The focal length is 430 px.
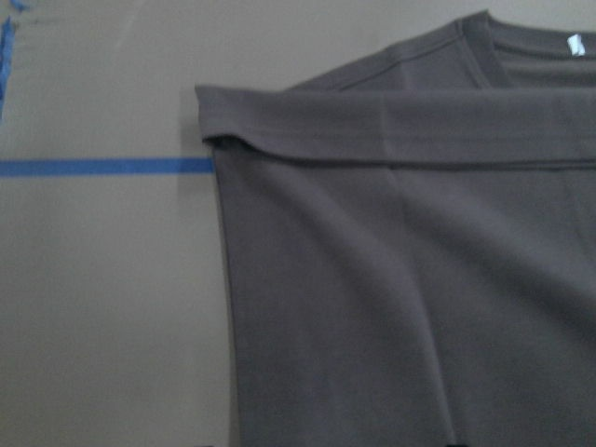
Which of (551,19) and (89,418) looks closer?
(89,418)

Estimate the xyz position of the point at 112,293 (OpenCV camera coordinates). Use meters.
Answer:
(-0.094, 0.034, 0.219)

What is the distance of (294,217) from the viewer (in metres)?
0.240

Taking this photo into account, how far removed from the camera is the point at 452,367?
22.4cm

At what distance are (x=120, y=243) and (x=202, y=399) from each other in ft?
0.294

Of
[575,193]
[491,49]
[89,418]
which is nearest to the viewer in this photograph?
[89,418]

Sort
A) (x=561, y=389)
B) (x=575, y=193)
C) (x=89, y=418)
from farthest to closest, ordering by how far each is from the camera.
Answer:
(x=575, y=193) > (x=561, y=389) > (x=89, y=418)

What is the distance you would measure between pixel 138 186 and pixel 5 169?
2.82 inches

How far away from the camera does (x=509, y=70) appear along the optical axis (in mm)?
281

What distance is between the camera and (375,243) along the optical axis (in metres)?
0.240

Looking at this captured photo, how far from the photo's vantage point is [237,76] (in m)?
0.262

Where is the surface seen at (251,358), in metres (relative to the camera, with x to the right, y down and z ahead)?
(-0.023, 0.066, 0.215)

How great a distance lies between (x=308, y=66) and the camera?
269 mm

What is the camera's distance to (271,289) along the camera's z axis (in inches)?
8.91

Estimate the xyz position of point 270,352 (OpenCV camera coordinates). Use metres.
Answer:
(-0.014, 0.063, 0.217)

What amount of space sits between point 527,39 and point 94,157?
11.23 inches

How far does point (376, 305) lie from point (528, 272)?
90 mm

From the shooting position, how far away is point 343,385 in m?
0.216

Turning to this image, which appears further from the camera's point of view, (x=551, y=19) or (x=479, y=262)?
(x=551, y=19)

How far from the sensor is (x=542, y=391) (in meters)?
0.224

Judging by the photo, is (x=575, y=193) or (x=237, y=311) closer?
(x=237, y=311)

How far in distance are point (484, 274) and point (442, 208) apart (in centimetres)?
4.3

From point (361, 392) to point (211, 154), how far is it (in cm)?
15.1
